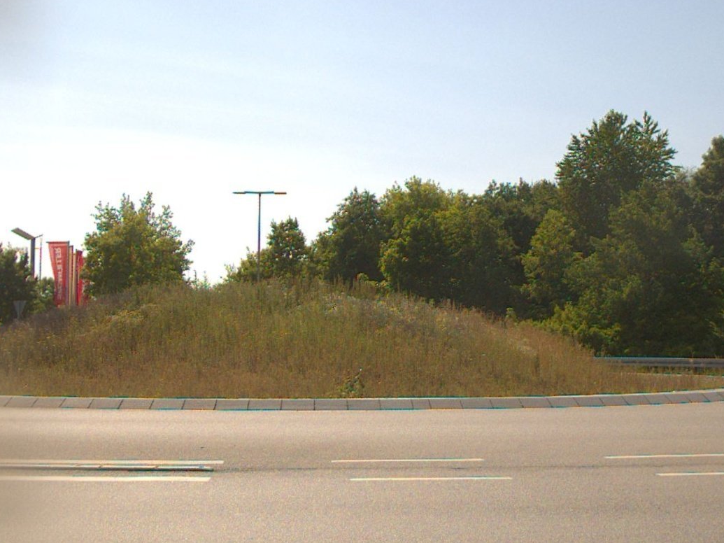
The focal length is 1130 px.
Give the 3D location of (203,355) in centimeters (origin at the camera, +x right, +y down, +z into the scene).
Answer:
(-344, 175, 2465)

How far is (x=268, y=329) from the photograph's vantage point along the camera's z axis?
26.1 meters

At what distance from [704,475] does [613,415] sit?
20.6 ft

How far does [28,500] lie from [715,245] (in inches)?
2441

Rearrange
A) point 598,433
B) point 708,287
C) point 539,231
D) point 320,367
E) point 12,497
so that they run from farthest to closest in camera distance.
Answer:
point 539,231
point 708,287
point 320,367
point 598,433
point 12,497

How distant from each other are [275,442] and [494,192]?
218 feet

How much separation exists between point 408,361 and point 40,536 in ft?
54.7

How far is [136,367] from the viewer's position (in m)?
25.3

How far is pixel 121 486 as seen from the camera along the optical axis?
31.7 ft

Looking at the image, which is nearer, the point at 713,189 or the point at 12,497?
the point at 12,497

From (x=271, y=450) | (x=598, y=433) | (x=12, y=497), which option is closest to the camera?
(x=12, y=497)

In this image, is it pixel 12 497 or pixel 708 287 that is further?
pixel 708 287

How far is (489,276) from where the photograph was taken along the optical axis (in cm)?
6836

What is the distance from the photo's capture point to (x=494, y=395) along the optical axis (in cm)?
1916

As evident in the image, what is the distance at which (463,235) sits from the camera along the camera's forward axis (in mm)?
71262

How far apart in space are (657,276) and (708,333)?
16.4ft

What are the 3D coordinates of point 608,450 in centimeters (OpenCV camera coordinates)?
(271, 187, 1227)

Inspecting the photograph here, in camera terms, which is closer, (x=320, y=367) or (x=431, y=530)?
(x=431, y=530)

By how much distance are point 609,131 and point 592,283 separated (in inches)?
773

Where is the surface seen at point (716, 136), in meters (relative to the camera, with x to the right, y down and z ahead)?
(22.03, -7.98, 69.71)

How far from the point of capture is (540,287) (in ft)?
215

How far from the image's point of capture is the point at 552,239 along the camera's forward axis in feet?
222

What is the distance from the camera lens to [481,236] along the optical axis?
2765 inches
